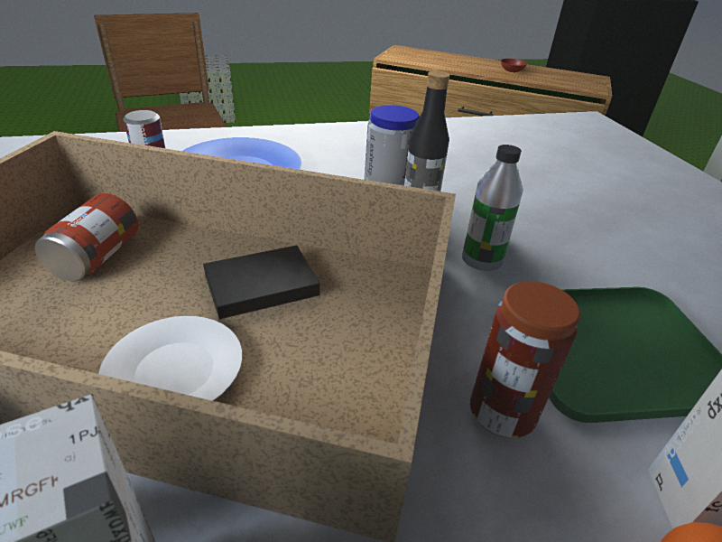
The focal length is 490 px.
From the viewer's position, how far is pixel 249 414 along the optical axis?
14.19 inches

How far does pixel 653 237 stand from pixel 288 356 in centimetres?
64.5

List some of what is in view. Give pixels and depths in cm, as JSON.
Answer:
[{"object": "bottle", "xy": [430, 137], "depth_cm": 72.6}, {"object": "jar", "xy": [388, 143], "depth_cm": 81.2}, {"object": "tray", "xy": [633, 359], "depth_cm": 59.0}, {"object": "plate", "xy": [178, 356], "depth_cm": 54.9}]

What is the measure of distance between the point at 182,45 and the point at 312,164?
1641mm

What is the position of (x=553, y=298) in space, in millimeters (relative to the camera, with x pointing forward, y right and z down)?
(435, 170, 24)

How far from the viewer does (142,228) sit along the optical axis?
2.469 ft

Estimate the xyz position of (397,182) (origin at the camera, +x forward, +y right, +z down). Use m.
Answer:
(0.856, 0.063, -0.153)

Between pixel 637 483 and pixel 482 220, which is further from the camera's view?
pixel 482 220

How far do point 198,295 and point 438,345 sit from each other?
31.2 cm

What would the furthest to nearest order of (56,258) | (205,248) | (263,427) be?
(205,248) > (56,258) > (263,427)

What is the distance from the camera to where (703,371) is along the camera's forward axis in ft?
1.902

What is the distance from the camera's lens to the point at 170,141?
3.344 ft

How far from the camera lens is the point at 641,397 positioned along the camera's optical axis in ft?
1.785

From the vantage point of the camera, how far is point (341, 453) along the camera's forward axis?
13.73 inches

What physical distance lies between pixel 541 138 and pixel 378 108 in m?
0.495

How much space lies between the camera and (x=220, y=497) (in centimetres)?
43.2

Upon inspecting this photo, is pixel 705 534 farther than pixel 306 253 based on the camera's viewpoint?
No

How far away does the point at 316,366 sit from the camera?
0.554 meters
